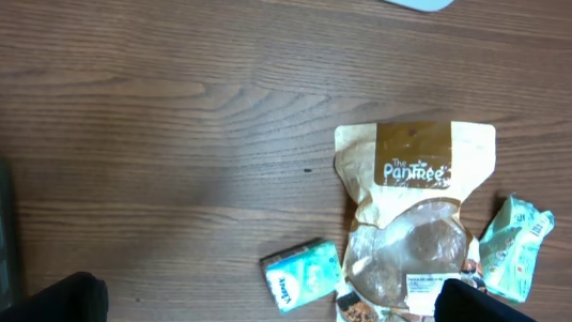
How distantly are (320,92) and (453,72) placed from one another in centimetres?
16.2

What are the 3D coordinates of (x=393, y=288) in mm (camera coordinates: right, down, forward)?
(109, 129, 351)

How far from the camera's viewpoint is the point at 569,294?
0.455 metres

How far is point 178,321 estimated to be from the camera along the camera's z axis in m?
0.347

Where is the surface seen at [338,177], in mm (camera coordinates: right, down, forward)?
(56, 18, 381)

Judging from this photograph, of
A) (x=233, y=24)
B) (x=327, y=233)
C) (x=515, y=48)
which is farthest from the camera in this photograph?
(x=515, y=48)

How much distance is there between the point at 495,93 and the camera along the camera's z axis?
1.382 ft

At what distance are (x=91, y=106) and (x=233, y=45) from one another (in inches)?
5.92

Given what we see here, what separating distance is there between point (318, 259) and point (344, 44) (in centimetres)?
22.8

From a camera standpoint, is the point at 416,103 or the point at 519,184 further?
the point at 519,184

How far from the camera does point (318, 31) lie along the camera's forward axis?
37.1 centimetres

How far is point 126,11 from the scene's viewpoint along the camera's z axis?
1.077ft

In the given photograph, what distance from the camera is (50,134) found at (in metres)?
0.316

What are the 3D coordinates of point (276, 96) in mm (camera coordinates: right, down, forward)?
(-10, -66, 363)

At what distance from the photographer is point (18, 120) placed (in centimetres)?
30.9

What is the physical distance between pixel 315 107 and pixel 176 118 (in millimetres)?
144

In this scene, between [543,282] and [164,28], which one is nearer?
[164,28]

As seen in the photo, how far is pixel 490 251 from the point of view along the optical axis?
408mm

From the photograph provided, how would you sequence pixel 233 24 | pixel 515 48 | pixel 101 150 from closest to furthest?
1. pixel 101 150
2. pixel 233 24
3. pixel 515 48

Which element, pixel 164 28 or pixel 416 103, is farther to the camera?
pixel 416 103

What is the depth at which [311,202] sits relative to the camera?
0.374 metres

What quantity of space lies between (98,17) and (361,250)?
0.349m

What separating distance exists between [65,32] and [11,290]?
0.772ft
